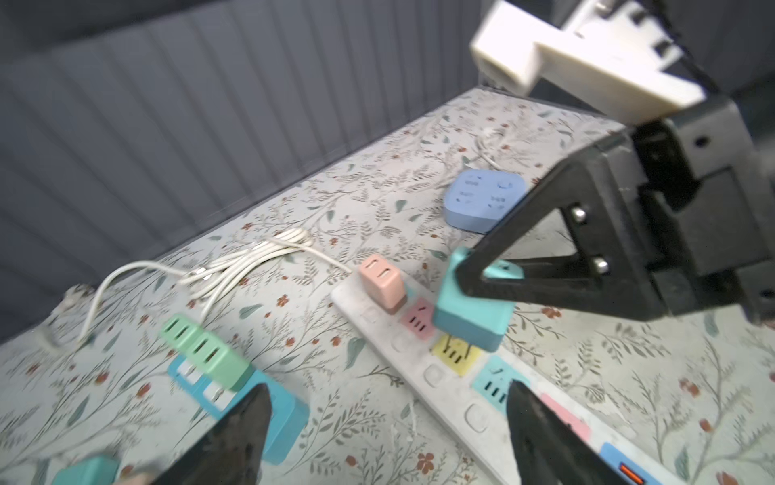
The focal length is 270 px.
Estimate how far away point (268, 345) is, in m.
0.317
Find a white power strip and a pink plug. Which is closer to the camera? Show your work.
White power strip: pixel (469, 413), depth ≈ 20.7 cm
Pink plug: pixel (380, 275), depth ≈ 25.5 cm
Comparison: 20.7 < 25.5
Answer: white power strip
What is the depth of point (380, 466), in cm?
22.3
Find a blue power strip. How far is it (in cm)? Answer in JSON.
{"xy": [289, 410], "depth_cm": 23.6}
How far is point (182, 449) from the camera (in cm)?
26.1
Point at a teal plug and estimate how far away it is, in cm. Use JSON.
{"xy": [474, 319], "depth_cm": 15.2}
